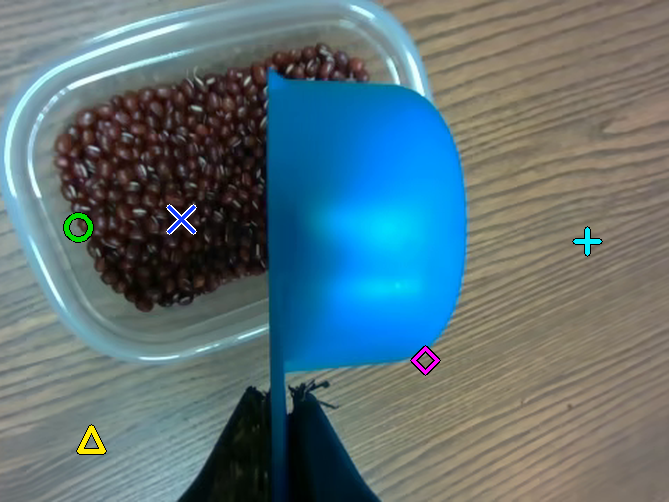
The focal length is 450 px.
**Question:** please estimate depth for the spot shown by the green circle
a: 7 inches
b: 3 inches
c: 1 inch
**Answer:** a: 7 inches

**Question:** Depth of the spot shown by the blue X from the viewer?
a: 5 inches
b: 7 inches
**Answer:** b: 7 inches

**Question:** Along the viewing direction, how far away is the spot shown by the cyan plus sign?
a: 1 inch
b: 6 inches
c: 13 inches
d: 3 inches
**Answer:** c: 13 inches

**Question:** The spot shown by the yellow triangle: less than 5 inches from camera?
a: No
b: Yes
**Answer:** a: No

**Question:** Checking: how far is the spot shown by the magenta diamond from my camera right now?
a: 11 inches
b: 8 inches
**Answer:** a: 11 inches

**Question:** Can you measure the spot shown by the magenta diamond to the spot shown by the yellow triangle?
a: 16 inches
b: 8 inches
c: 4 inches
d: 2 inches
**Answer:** b: 8 inches

